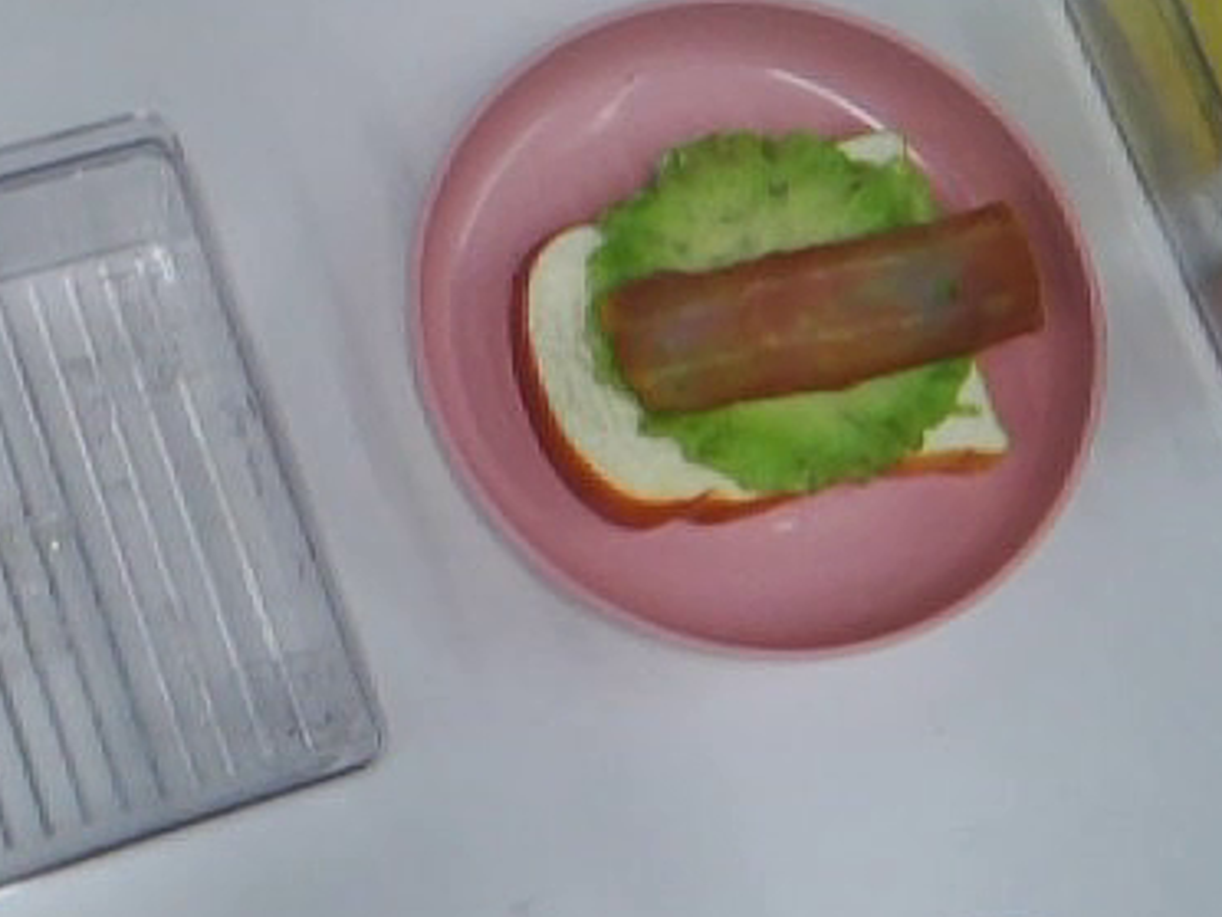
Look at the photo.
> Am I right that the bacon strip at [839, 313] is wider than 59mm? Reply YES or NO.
NO
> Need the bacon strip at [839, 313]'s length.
125mm or so.
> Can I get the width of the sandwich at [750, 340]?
My estimate is 154mm.
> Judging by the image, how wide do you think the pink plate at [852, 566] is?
Just about 206mm.
